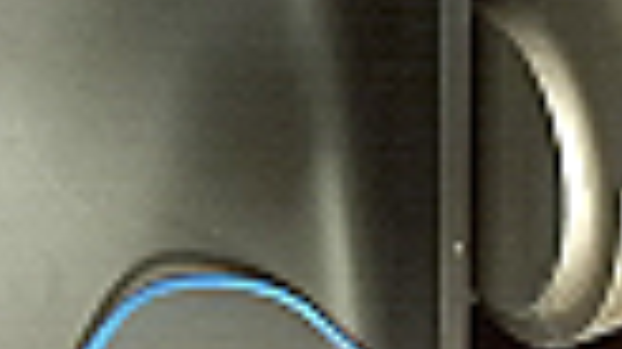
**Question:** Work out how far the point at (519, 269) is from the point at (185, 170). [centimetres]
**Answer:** 11.3 cm.

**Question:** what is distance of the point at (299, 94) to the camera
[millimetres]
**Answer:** 236 mm.

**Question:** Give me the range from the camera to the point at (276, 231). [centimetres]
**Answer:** 24.4 cm.

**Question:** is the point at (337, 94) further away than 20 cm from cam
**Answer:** Yes.

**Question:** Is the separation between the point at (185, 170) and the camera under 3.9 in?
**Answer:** No.

